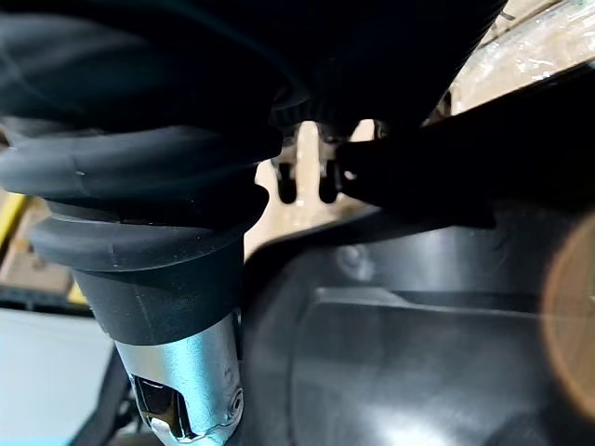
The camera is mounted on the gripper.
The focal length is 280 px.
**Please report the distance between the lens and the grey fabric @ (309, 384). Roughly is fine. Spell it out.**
not found

**Point to any housing.**
(418, 344)

**Checking: how far is point (422, 428) from my camera right now? Roughly is fine. Spell it out.**
eleven centimetres

